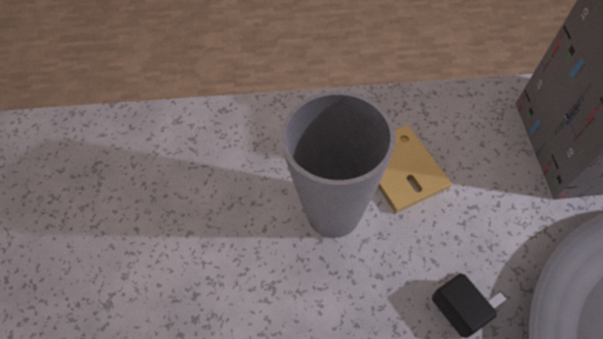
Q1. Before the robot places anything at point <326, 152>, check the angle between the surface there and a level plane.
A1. around 83 degrees

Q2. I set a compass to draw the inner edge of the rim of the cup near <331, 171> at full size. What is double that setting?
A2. around 6.5cm

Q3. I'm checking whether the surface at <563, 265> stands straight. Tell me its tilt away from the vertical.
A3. around 66 degrees

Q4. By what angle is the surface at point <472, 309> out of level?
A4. around 0 degrees

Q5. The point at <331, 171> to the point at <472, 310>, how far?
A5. around 15.0cm

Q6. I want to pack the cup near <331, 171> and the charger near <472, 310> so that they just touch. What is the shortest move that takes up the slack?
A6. around 7.7cm

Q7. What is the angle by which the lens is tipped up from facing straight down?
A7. around 32 degrees

